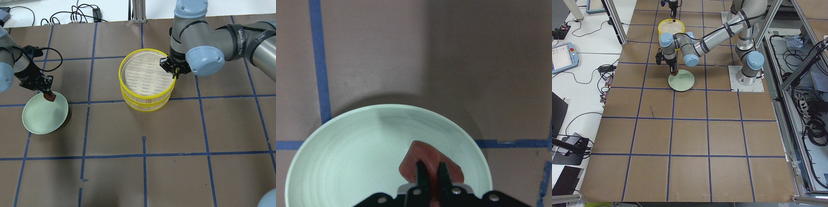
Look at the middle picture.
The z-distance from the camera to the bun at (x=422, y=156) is 6 inches.
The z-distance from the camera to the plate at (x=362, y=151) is 8 inches.
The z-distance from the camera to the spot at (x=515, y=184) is 9 inches.
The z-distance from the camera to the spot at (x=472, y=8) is 7 inches.
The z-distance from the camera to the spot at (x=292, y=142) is 8 inches.
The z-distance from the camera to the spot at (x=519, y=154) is 9 inches.
